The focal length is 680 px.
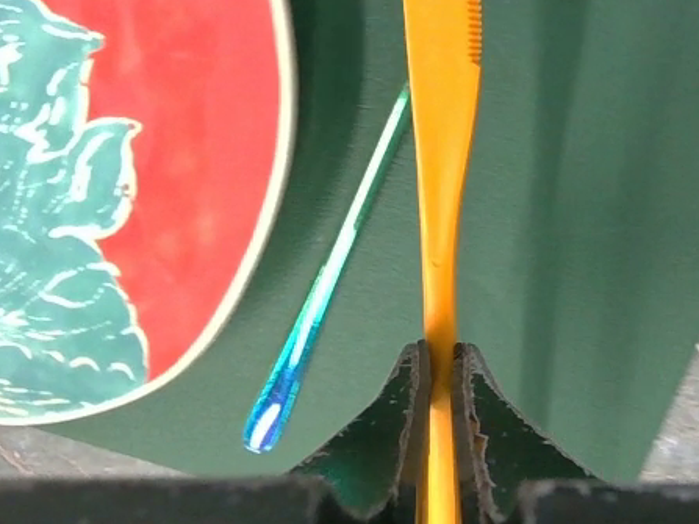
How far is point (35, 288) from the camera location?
22.4 centimetres

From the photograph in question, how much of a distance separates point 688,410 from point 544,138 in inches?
3.61

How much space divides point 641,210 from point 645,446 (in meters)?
0.07

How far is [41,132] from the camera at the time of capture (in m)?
0.21

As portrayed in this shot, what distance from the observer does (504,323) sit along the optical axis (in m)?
0.20

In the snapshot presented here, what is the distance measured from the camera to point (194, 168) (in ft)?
0.63

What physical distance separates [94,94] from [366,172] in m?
0.08

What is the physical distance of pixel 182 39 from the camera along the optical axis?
0.598 feet

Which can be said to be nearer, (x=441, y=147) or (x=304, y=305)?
(x=441, y=147)

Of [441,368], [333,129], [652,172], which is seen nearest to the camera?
[441,368]

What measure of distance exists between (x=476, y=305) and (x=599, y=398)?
0.154 ft

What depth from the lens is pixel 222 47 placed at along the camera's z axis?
0.17 metres

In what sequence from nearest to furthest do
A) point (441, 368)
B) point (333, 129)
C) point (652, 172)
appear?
point (441, 368)
point (652, 172)
point (333, 129)

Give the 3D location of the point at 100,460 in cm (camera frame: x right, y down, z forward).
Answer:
(-8.9, 7.2, 25.8)

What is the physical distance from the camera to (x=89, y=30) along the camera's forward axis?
0.638 ft

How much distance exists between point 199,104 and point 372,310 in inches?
2.97

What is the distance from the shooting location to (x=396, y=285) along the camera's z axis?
202 mm

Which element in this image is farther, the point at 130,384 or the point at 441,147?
the point at 130,384

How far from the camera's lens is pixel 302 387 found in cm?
22.2

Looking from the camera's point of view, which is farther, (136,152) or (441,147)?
(136,152)

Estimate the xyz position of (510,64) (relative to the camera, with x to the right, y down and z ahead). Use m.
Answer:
(0.043, -0.052, 0.175)

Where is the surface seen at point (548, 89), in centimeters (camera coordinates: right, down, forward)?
(5.2, -4.5, 17.3)

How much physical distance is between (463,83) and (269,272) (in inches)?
4.12
